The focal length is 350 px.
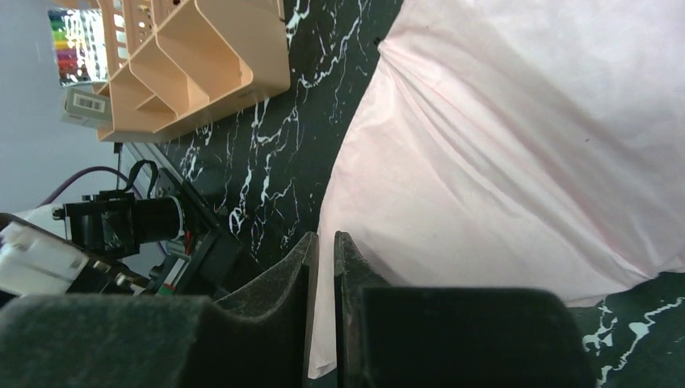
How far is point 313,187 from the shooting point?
323 millimetres

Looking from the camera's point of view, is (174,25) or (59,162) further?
(59,162)

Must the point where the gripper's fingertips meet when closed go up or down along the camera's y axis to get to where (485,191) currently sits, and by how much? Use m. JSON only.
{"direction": "up", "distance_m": 0.021}

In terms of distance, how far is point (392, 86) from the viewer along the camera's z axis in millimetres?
200

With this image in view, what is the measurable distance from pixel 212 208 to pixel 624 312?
42.4cm

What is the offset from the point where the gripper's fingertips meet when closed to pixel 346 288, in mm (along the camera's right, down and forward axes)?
(9, 5, -64)

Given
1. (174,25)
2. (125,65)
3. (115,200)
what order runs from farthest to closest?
(115,200), (125,65), (174,25)

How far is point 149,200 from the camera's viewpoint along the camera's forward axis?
470mm

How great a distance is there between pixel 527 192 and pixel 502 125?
0.035 m

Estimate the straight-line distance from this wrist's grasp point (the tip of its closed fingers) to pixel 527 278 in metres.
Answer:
0.095

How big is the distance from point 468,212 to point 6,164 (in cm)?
77.2

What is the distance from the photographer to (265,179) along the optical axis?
0.373 metres

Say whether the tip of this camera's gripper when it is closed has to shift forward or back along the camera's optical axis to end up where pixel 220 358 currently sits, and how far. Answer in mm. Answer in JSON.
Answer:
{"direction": "back", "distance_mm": 106}

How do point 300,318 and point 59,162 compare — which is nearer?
point 300,318

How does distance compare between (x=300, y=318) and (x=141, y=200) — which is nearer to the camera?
(x=300, y=318)

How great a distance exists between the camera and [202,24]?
0.311 m

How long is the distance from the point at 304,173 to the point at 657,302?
0.258 metres

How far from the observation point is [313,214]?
326 mm

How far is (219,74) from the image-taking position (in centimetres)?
36.5

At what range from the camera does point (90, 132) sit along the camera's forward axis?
2.152 feet

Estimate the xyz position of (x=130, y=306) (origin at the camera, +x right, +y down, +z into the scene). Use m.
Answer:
(-0.020, 0.010, 0.033)

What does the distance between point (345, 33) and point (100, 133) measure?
1.312 ft

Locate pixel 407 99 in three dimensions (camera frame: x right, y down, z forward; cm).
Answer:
(3.6, -5.4, 19.4)

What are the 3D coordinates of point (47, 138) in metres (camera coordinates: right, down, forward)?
(-0.526, -0.105, 0.615)

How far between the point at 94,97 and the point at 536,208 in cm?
51.5

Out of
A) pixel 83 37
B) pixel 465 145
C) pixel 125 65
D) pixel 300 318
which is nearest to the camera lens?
pixel 300 318

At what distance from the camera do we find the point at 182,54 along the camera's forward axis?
33.7cm
